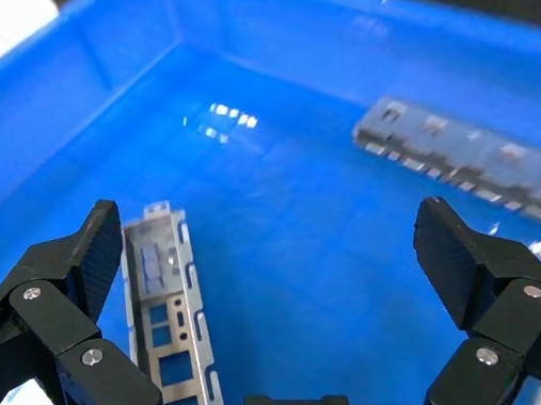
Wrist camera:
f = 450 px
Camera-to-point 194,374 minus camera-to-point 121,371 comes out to eleven centimetres.
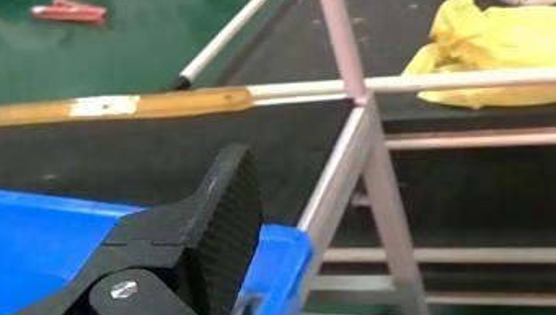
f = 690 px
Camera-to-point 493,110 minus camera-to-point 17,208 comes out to forty-eight centimetres.
